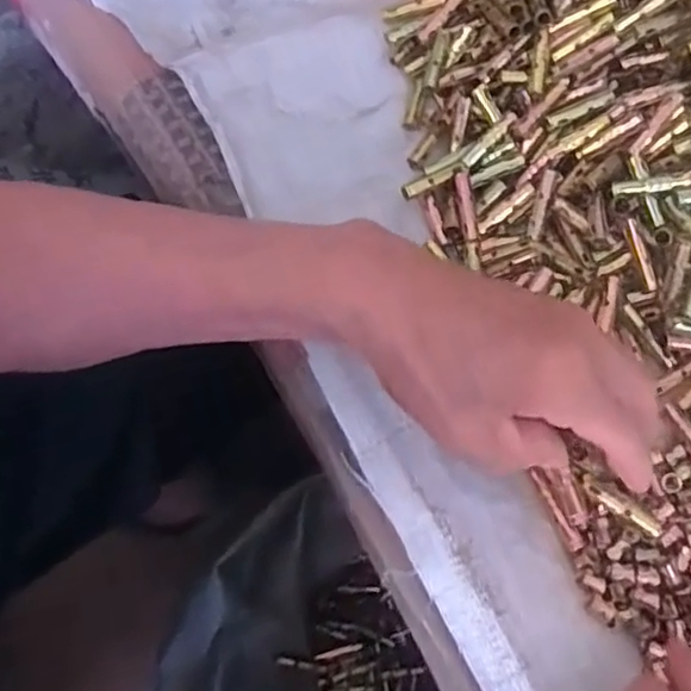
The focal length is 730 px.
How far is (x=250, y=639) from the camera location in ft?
2.027

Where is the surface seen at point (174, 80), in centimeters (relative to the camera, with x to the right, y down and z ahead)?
(-9.9, -15.7, 42.1)

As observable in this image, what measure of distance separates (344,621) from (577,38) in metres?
0.522

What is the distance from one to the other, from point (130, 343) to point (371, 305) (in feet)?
0.373

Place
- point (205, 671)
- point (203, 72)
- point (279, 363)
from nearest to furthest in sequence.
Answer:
point (279, 363)
point (203, 72)
point (205, 671)

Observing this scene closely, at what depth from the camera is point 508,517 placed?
33.5 centimetres

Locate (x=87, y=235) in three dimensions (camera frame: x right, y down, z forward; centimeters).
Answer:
(-10.5, -4.8, 31.3)

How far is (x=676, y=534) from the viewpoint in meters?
0.330

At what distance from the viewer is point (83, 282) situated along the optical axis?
1.053 feet

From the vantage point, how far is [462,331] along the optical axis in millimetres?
276

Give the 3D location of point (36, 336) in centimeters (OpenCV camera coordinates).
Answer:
(-13.0, -0.7, 33.5)

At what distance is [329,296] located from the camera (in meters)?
0.293

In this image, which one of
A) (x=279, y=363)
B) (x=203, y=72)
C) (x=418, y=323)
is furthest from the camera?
(x=203, y=72)

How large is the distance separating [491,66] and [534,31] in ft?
0.101

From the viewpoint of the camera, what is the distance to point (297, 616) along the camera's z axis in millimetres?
643

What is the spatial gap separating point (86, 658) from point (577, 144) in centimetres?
62.3

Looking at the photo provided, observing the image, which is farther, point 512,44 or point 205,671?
point 205,671

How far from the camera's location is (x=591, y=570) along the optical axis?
330 mm

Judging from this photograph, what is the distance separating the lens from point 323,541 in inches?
25.69

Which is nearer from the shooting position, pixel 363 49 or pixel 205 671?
pixel 363 49

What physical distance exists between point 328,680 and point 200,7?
530 millimetres

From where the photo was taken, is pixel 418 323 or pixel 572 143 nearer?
pixel 418 323

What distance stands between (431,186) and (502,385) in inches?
5.73
